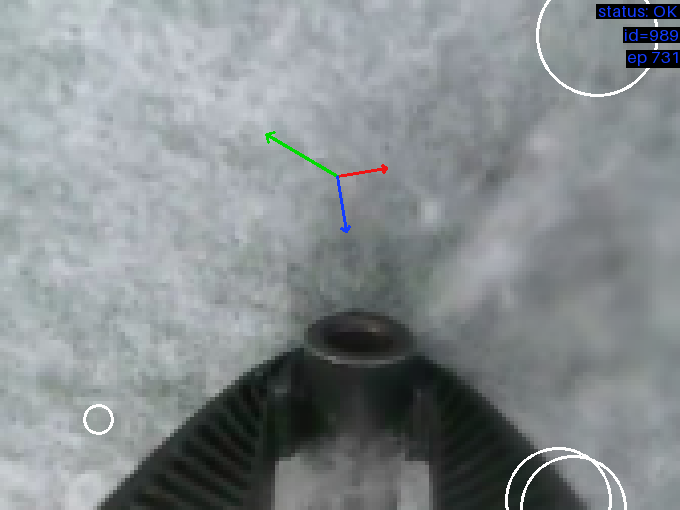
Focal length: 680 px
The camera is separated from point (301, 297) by 0.12 meters.
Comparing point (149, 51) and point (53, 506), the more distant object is point (53, 506).
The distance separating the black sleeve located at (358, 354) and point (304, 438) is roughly 0.02 meters.
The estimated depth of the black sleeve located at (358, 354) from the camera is 0.10 meters.
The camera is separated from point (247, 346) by 0.12 meters.
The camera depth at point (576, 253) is 0.11 meters.
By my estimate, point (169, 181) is 0.11 meters from the camera.
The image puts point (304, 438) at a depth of 0.11 meters.
